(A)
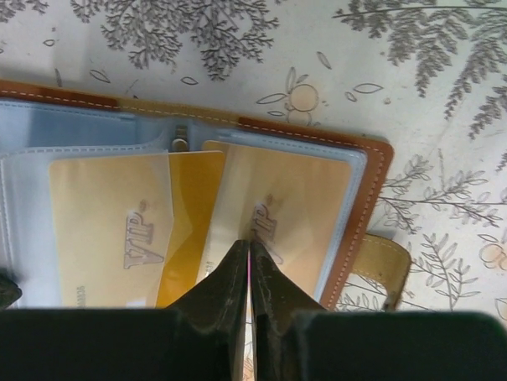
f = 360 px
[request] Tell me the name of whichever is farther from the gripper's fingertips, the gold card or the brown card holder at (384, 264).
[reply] The brown card holder
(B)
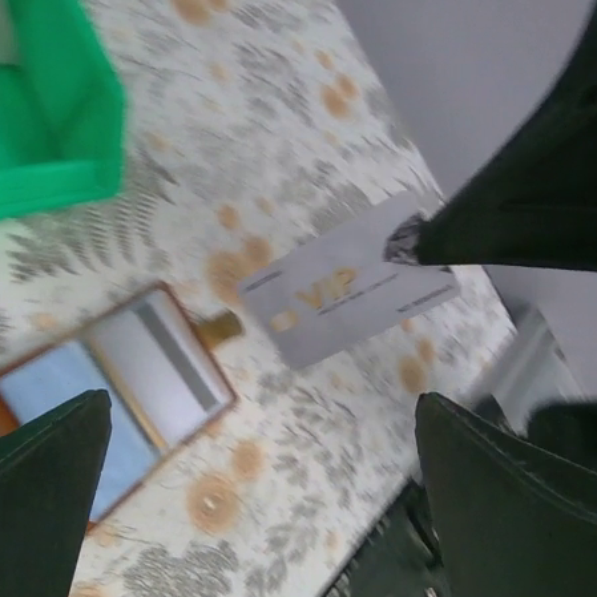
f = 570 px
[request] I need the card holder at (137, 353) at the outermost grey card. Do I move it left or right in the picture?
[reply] Right
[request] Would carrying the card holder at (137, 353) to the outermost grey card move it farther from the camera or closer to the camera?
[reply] Closer
